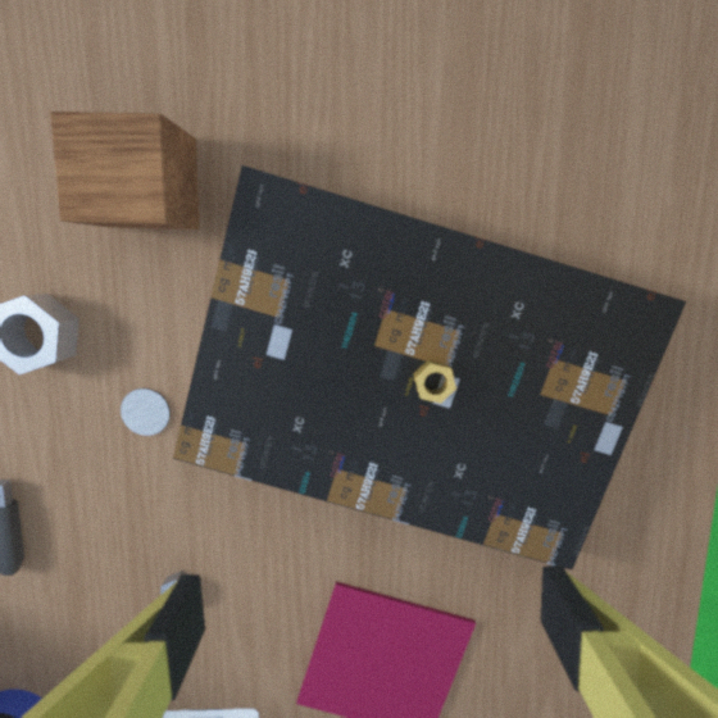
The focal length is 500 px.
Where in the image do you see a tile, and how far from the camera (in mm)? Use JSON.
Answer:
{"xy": [384, 657], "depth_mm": 273}

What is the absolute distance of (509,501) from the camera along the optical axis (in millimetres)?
235

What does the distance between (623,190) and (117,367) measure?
255 mm

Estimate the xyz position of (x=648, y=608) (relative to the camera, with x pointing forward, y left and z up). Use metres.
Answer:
(0.269, -0.156, -0.135)

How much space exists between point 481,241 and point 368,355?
6.9 cm

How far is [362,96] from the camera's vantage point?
0.22 metres

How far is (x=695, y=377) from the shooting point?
0.24 meters

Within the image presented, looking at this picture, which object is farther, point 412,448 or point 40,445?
point 40,445

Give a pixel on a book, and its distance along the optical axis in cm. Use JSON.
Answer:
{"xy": [355, 348], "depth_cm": 22.1}

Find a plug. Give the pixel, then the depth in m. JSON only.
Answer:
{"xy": [9, 532], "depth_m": 0.254}

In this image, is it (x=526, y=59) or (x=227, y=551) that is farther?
(x=227, y=551)

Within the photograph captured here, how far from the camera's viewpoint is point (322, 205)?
0.688 ft

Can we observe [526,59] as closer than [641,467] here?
Yes

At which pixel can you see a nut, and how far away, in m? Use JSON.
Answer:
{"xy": [442, 390], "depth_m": 0.218}

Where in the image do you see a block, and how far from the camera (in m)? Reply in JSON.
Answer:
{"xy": [125, 171], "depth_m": 0.190}

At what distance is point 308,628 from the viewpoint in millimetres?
274

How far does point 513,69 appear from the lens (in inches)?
8.59

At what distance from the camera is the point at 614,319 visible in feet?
0.71

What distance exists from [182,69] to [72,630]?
29.6 cm

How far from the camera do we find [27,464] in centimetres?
25.8

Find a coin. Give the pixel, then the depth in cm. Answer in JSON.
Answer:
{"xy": [145, 412], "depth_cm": 24.9}

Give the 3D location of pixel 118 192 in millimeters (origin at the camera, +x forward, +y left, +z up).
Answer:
(192, 93, 64)

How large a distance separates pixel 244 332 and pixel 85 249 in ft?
0.29
